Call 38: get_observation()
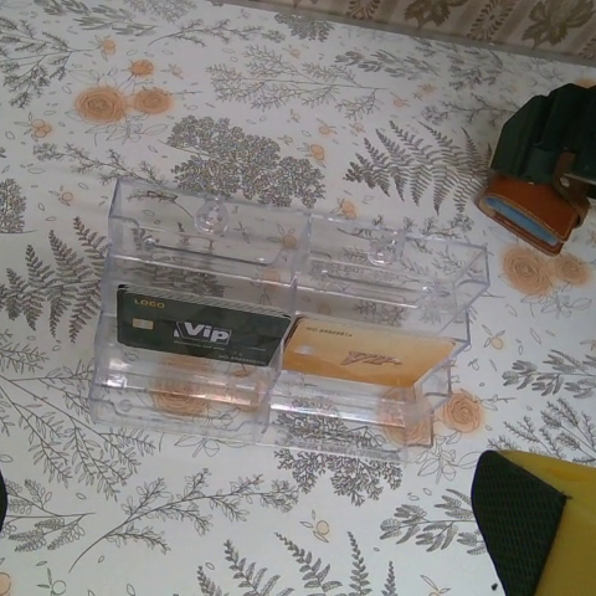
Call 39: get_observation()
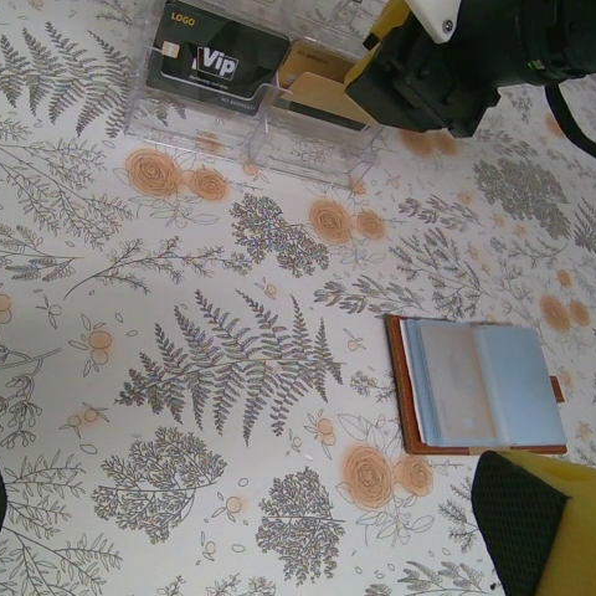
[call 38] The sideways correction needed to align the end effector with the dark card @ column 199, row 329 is 0.7 inches to the left.
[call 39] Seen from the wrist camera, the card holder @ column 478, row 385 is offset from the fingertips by 7.5 inches to the right.
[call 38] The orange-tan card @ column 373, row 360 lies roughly 7.7 inches from the fingertips.
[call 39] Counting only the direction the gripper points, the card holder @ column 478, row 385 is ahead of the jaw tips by 9.2 inches.
